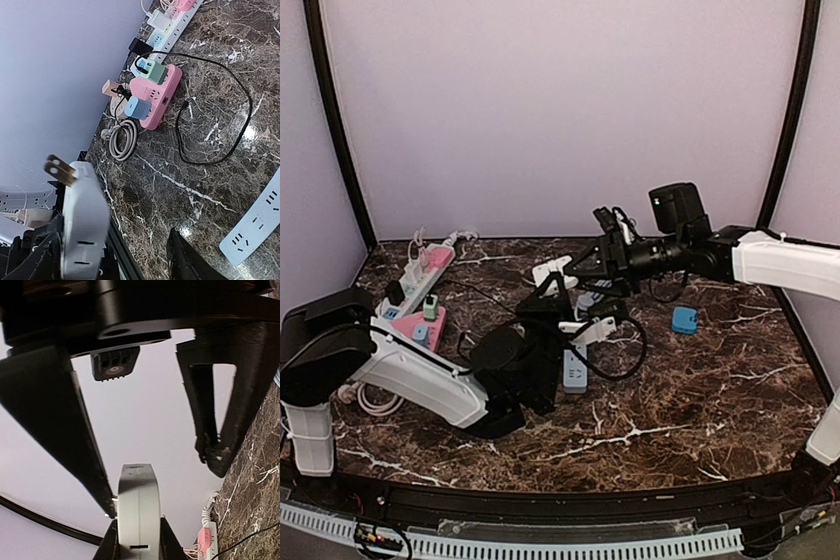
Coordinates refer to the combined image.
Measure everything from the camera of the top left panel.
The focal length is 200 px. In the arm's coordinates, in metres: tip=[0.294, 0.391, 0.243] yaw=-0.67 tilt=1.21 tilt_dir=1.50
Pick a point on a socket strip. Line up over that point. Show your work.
Socket strip: at (266, 221)
Going straight down, the gripper lands at: (251, 220)
Gap right in the picture ≈ 0.021 m
Gap up in the picture ≈ -0.006 m
Picture right, in the arm's axes = (cos(yaw), sin(yaw)) = (cos(-0.67), sin(-0.67)) = (0.784, -0.621)
Picture up, in the arm's axes = (-sin(yaw), cos(yaw)) = (0.621, 0.784)
Move = gap right × picture right + gap up × picture up = 0.021 × (0.784, -0.621) + (-0.006) × (0.621, 0.784) = (0.013, -0.018) m
Target = tip + move = (0.294, 0.391) + (0.013, -0.018) = (0.307, 0.373) m
Distance to move = √(0.013² + (-0.018)²) = 0.022 m
Lined up before the move (within 0.02 m)? 0.022 ≥ 0.02, so no
